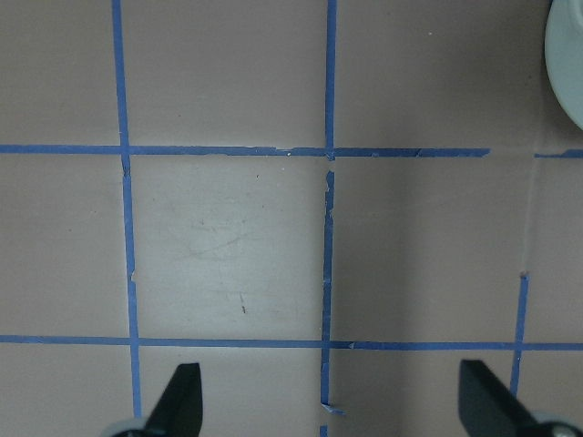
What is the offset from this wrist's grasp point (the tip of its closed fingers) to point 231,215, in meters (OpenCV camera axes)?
(-0.086, -0.063, 0.342)

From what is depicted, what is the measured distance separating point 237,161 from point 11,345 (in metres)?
0.37

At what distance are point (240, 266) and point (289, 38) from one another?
26.8cm

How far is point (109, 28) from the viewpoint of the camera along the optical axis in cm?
47.0

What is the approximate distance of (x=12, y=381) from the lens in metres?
0.54

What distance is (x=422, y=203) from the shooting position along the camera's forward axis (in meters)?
0.50

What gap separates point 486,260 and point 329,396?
25.9cm

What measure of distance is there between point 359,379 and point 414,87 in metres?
0.36

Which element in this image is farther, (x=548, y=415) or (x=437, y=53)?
(x=548, y=415)

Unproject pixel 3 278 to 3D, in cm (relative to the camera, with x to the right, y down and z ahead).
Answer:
(-35.8, 7.1, 51.9)

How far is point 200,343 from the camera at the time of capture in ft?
1.74

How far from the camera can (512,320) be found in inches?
20.50

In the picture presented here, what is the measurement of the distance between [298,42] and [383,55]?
0.317ft

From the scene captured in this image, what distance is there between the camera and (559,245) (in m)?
0.51

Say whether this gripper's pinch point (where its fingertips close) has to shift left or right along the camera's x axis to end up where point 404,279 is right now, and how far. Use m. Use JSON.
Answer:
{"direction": "right", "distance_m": 0.122}

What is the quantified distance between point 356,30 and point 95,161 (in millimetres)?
334

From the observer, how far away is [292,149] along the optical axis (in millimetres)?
489

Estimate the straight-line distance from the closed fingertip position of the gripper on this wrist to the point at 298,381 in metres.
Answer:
0.40

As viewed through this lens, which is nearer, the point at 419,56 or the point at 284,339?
the point at 419,56

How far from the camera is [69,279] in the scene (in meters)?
0.52

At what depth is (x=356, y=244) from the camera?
50.7 cm

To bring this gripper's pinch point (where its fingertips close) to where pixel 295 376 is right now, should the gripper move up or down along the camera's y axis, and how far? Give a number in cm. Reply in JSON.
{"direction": "down", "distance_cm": 14.1}

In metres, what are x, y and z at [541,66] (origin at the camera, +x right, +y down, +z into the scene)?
(0.277, -0.173, 0.471)

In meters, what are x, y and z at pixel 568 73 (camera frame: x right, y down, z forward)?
(0.292, -0.156, 0.447)

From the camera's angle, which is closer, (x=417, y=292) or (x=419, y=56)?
(x=419, y=56)
